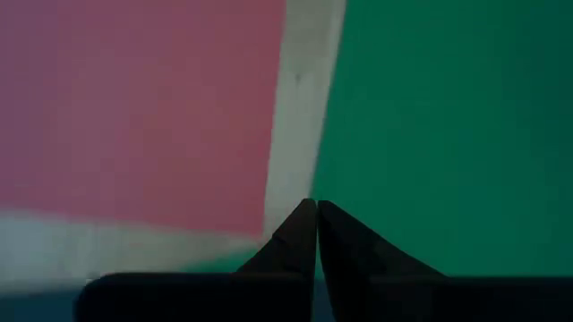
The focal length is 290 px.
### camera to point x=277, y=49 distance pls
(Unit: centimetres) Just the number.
20.2

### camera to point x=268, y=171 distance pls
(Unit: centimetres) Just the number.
18.3

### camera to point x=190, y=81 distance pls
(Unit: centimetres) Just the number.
19.5

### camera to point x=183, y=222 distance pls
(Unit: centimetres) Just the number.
17.6

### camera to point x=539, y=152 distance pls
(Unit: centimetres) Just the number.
19.1

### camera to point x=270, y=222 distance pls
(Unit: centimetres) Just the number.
17.6

